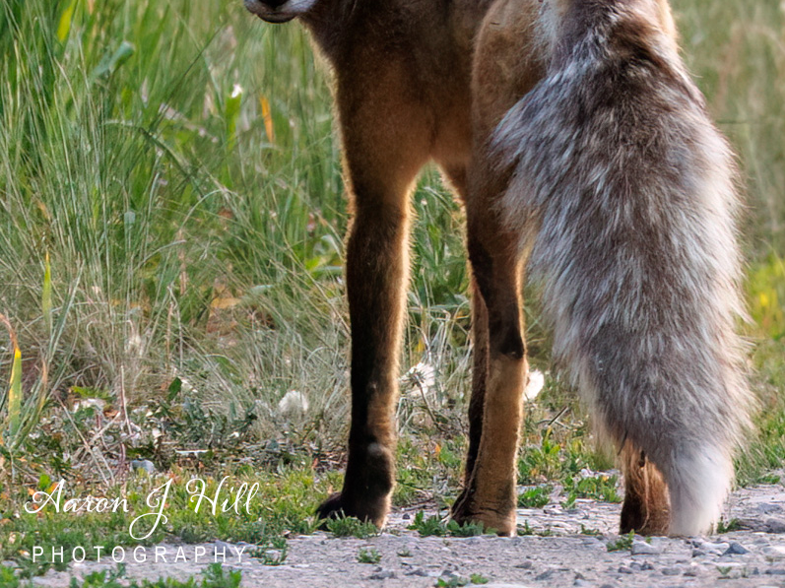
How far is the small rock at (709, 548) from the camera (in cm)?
623.2
